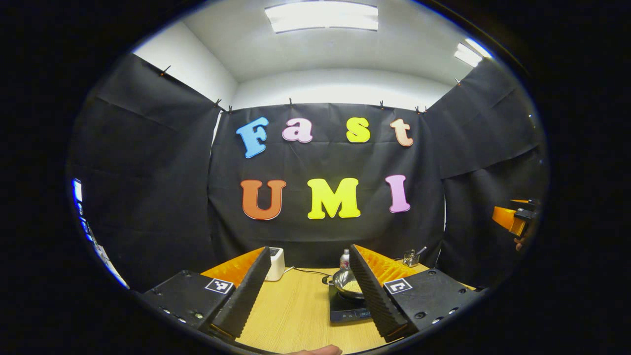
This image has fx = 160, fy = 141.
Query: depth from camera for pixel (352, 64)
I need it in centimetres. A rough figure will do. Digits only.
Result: 196
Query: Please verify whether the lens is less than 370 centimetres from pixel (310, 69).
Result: Yep.
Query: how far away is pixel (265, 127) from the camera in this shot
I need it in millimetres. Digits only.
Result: 1261
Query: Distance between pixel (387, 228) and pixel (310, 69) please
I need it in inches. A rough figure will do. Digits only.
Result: 109
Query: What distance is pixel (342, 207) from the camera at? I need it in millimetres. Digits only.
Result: 1047
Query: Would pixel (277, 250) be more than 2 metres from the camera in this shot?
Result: Nope.
